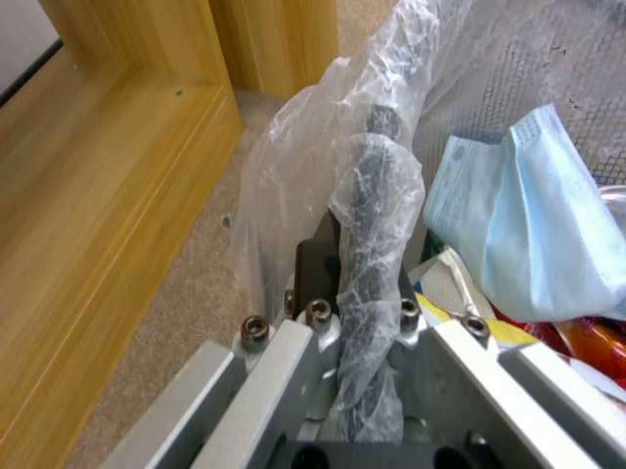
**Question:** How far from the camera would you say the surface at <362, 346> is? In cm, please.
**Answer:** 9.4 cm

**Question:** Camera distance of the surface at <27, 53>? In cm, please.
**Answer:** 68.8 cm

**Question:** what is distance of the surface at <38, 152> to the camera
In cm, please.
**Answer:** 48.9 cm

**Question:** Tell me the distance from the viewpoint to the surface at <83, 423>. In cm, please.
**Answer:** 38.2 cm

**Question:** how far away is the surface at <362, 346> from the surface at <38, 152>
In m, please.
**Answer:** 0.607 m

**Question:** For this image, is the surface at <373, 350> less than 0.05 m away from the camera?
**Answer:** No

